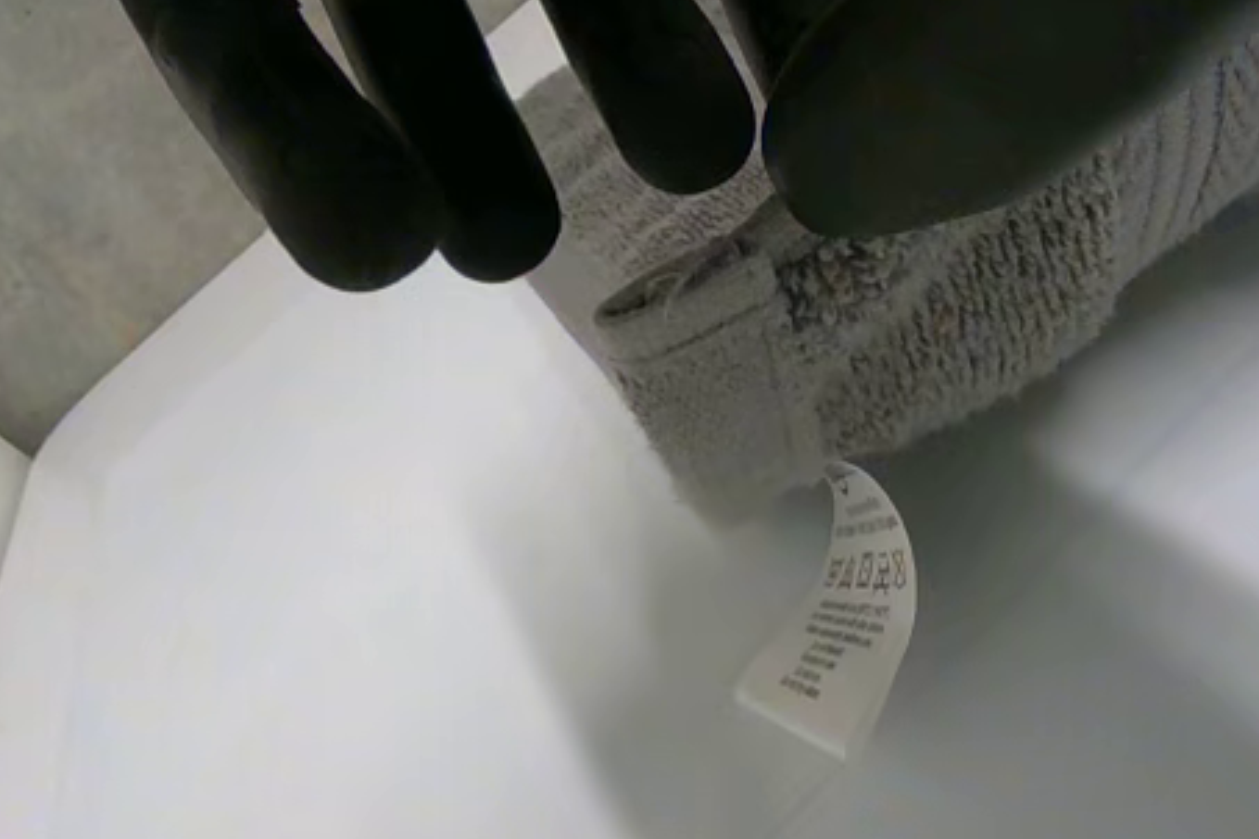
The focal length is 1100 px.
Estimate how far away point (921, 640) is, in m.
0.17
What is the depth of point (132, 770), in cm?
28.4
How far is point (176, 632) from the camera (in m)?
0.33
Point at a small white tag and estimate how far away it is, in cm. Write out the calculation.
Location: (824, 679)
Edges: (794, 732), (891, 505)
Apparent size = sqrt((891 - 794)**2 + (732 - 505)**2) = 247 px
Actual size ~ 4.2 cm
Depth = focal length * actual size / apparent size = 1100 * 4.2 / 247 = 18.7 cm
